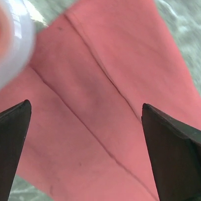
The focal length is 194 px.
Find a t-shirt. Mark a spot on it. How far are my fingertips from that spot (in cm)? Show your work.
Where the fingertips would meet: pixel (85, 106), depth ~ 14.9 cm
T-shirt: pixel (109, 88), depth ~ 26.6 cm
Ahead = object depth - fingertip depth = 26.6 - 14.9 = 11.7 cm
Right of the fingertips ~ 2.7 cm
Down from the fingertips ~ -1.2 cm
Straight-line distance = sqrt(ahead**2 + right**2 + down**2) = sqrt(11.7**2 + 2.7**2 + (-1.2)**2) = 12.1 cm
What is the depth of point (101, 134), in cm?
28.0
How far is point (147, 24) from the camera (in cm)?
25.9
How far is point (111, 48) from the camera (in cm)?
25.1
